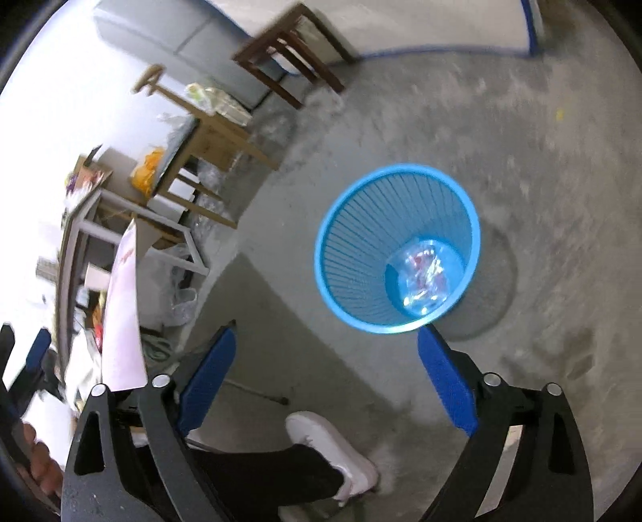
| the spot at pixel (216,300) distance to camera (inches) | 39 |
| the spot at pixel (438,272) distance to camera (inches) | 19 |
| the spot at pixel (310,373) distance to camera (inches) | 24 |
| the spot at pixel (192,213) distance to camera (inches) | 59 |
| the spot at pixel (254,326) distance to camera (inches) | 31 |
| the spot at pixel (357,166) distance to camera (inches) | 28 |
